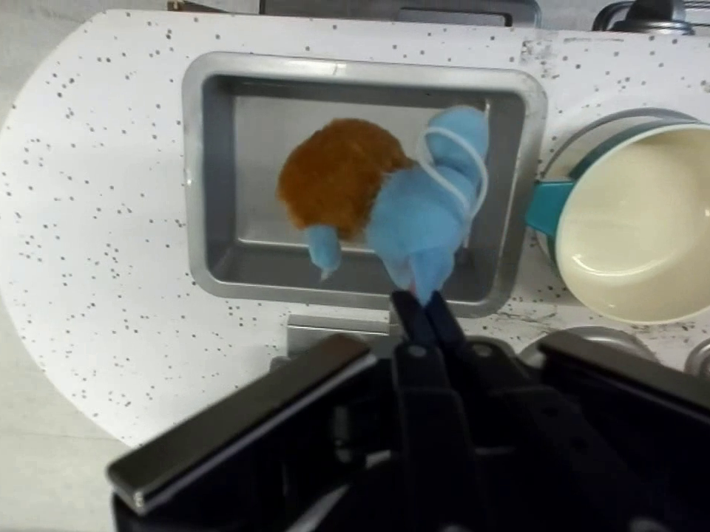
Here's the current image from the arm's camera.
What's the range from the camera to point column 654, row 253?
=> 14.6 in
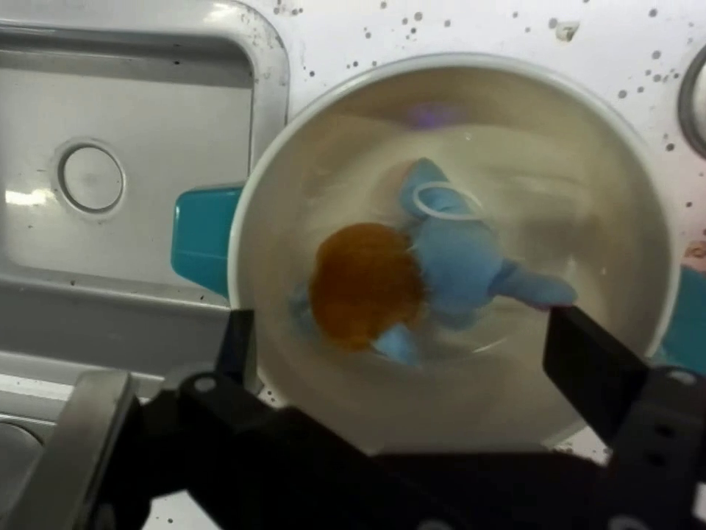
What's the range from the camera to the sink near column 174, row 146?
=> 11.7 in
